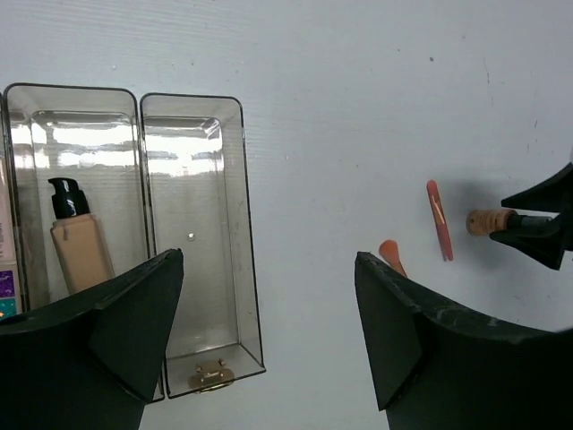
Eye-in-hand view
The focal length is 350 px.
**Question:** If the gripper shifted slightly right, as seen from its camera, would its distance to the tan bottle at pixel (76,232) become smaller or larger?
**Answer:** larger

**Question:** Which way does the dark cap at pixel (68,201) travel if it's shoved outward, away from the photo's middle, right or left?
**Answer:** left

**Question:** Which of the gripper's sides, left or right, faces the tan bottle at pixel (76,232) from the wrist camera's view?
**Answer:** left

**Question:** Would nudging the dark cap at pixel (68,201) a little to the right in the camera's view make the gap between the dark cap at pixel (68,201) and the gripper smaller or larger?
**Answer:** smaller

